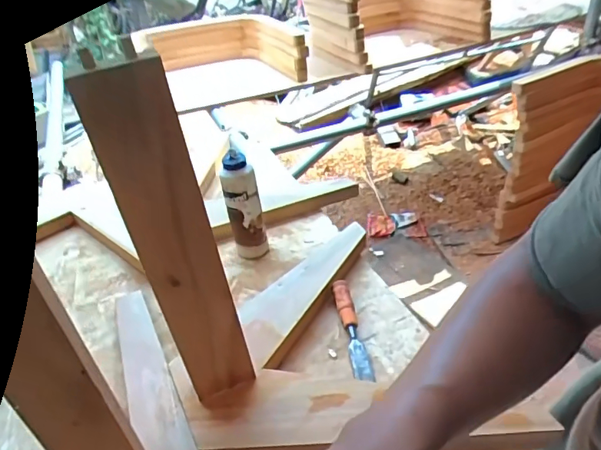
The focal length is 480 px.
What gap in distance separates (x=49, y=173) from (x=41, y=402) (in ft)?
3.273

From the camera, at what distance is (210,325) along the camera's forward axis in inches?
21.42

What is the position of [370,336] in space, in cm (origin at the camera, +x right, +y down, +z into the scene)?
(10.2, 16.4, 70.4)

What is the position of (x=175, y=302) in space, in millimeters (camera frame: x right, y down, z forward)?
(-133, 82, 512)

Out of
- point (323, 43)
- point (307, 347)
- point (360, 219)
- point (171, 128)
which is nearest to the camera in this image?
point (171, 128)

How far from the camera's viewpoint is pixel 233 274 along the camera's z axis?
84.3cm

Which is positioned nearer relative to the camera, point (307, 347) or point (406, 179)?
point (307, 347)

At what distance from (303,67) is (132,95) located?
1.172 metres

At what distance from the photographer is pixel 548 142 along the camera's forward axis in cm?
180.3

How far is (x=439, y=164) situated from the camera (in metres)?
2.572

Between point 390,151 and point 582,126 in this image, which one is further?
point 390,151

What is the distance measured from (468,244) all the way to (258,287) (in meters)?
1.511

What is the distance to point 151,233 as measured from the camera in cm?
46.2

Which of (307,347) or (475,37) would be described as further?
(475,37)

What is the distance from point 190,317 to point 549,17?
2147 millimetres

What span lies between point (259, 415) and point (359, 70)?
1.267 metres

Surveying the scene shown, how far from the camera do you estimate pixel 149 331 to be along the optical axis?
0.687 m

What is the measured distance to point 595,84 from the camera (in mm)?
1804

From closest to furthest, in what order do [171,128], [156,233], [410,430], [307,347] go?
[410,430], [171,128], [156,233], [307,347]

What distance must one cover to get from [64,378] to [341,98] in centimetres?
254.3

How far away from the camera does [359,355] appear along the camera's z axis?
66.8 centimetres

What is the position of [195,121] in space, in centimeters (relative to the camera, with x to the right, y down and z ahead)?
(-31.2, -30.8, 142.8)

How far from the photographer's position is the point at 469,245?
2.088 m
